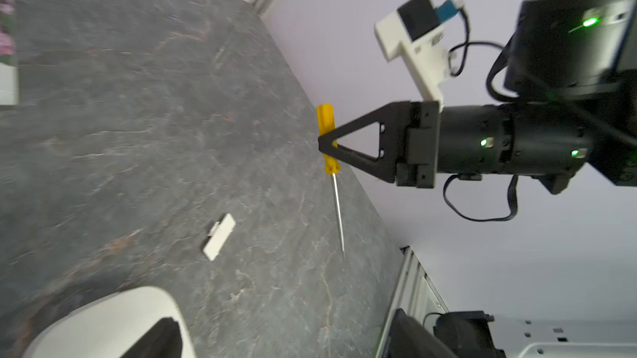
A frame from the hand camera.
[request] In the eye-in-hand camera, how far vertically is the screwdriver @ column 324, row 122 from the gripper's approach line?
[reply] 2.1 centimeters up
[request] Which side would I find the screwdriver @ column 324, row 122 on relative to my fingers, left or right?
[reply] right
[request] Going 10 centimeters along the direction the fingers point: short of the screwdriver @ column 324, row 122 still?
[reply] yes
